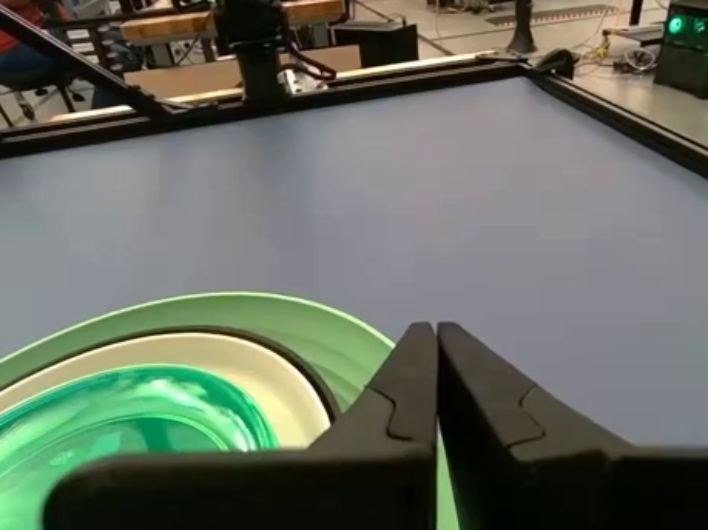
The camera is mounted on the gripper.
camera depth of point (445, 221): 41.6 centimetres
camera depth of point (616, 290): 30.7 centimetres
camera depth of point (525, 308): 30.5 centimetres
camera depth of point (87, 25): 205.6 centimetres
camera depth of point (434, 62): 81.2 centimetres
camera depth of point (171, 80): 192.0 centimetres
